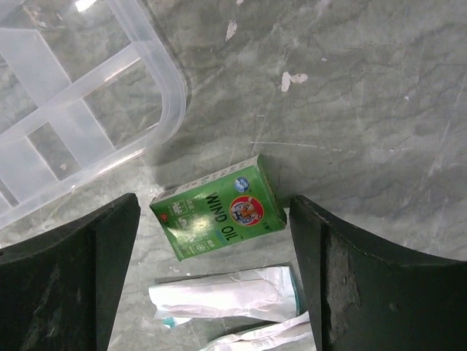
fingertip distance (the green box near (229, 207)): 0.7 in
